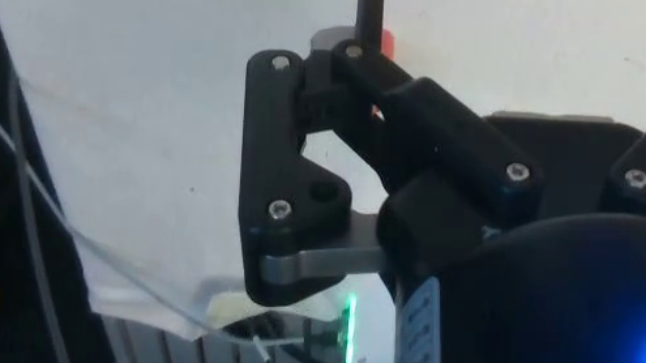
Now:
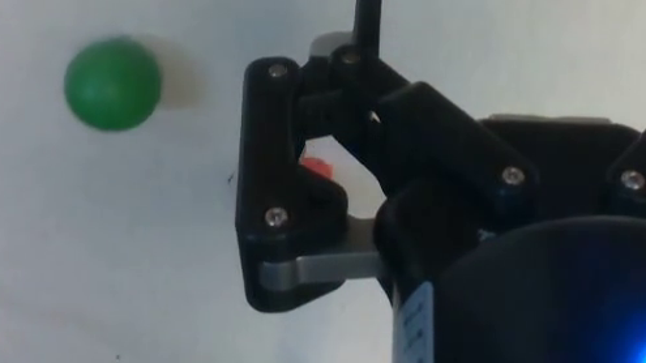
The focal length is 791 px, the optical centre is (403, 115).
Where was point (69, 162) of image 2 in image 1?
[188, 17]
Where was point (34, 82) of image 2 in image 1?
out of view
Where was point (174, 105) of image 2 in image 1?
out of view
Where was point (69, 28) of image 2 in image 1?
out of view
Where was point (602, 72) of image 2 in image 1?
out of view
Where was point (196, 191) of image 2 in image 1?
[284, 49]
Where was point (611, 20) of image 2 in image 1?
out of view
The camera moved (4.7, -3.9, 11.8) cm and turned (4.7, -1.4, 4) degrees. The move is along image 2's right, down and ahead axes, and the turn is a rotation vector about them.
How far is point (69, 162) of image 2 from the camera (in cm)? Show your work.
Match in image 1: (188, 17)
Lens distortion: small
Corrected for the turn = (188, 17) rotated by (-4.7, 1.4, -4) degrees = (206, 97)
Shift in x = 206 − 69 = 137 px
Pixels from centre = 206 − 403 = -197 px
Depth = (focal length × move right − pixels from centre × move ahead) ÷ shift = (791 × 4.7 − (-197) × 11.8) ÷ 137 = (3717.7 − (-2324.6)) ÷ 137 = 6042.3 ÷ 137 = 44.1 cm
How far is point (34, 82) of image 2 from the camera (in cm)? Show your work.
Match in image 1: out of view, so can't triangulate
Estimated depth ≈ 40.9 cm
